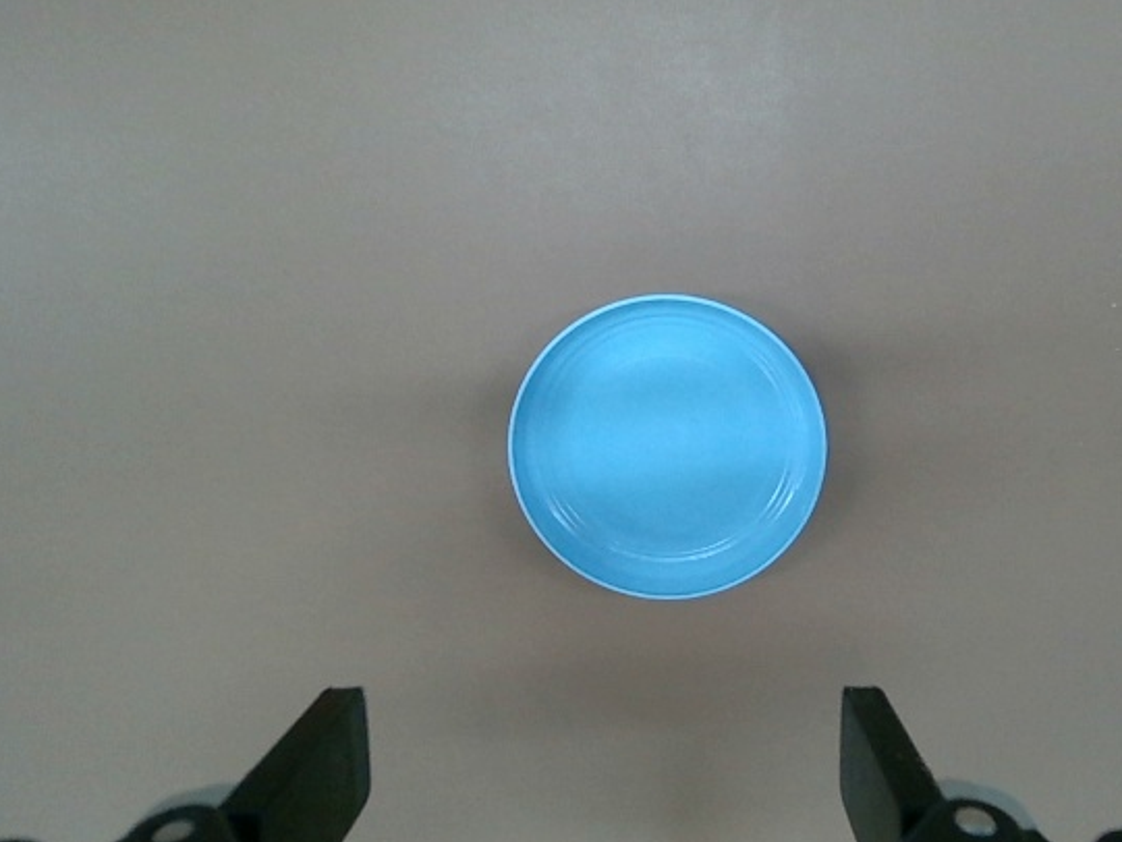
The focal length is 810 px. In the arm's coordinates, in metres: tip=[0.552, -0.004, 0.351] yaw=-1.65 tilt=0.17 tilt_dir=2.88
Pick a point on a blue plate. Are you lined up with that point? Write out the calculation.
Blue plate: pixel (666, 432)
Where the gripper would land: (658, 356)
Gap right in the image ≈ 0.005 m
Gap up in the image ≈ -0.049 m
Image right, in the arm's axes = (cos(yaw), sin(yaw)) = (cos(-1.65), sin(-1.65)) = (-0.079, -0.997)
Image up, in the arm's axes = (-sin(yaw), cos(yaw)) = (0.997, -0.079)
Move = gap right * image right + gap up * image up = 0.005 * (-0.079, -0.997) + (-0.049) * (0.997, -0.079) = (-0.049, -0.001) m
Target = tip + move = (0.552, -0.004) + (-0.049, -0.001) = (0.503, -0.005) m
Distance to move = sqrt((-0.049)^2 + (-0.001)^2) = 0.049 m
Lined up (within 0.02 m)? 0.049 >= 0.02, so no
